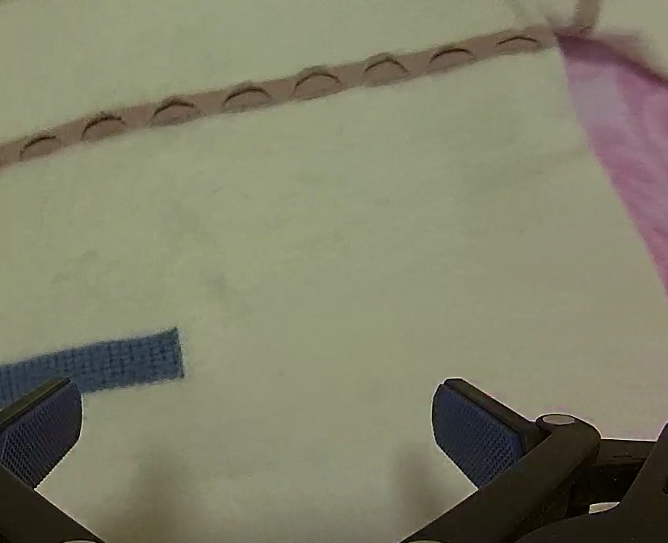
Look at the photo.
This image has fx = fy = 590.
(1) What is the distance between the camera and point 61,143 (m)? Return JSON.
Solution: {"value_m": 0.256}
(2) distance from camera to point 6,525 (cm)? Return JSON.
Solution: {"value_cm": 5.9}
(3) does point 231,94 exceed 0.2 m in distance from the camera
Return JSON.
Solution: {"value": true}
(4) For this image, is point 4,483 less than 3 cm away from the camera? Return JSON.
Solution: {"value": false}
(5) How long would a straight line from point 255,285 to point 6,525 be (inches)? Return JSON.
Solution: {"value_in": 7.4}
